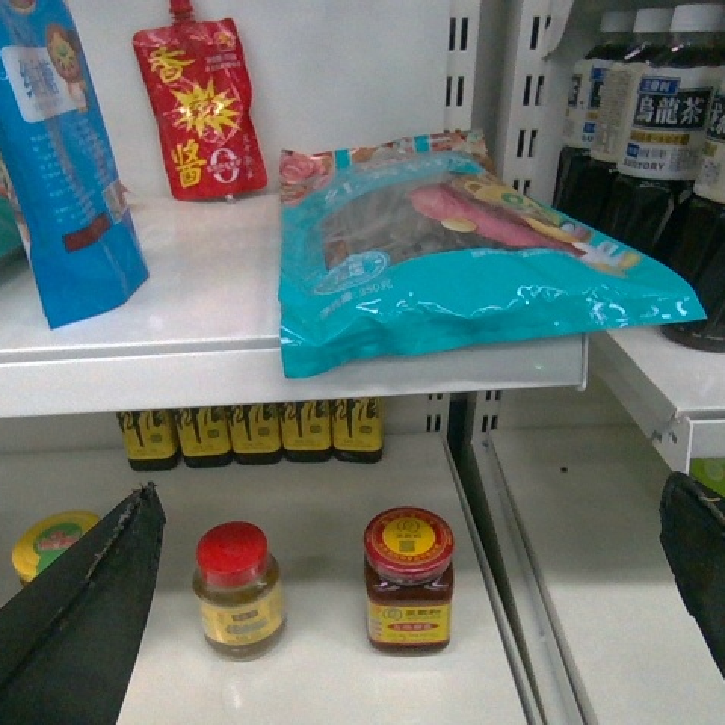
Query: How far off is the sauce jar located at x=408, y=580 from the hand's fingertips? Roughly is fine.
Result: around 38 cm
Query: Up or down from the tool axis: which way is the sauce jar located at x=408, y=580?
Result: down
